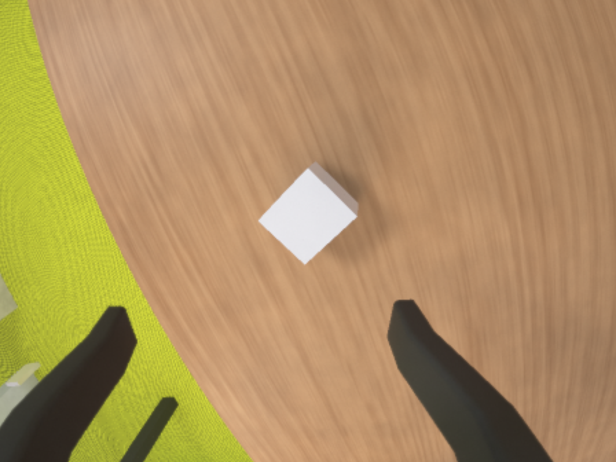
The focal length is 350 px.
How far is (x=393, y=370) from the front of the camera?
0.973 feet

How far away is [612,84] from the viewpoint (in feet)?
0.61

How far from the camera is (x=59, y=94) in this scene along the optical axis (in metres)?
0.26

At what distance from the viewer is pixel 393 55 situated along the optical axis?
21.7cm

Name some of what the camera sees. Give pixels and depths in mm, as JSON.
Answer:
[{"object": "block", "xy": [310, 213], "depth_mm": 227}]

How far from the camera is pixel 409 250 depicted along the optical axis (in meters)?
0.26

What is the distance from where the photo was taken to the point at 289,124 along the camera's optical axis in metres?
0.24

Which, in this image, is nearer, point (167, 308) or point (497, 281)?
point (497, 281)

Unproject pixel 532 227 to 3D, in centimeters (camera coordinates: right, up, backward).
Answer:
(17.5, 0.7, -23.5)

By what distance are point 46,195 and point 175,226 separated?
158.3 cm

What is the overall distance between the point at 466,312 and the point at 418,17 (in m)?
0.23

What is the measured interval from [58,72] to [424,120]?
12.85 inches

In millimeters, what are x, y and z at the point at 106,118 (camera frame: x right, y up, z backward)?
(-174, 103, -263)

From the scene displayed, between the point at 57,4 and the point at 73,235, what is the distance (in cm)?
147.7

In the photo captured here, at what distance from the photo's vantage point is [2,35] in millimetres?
1117

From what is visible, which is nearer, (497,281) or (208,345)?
(497,281)

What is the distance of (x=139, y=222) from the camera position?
11.43 inches
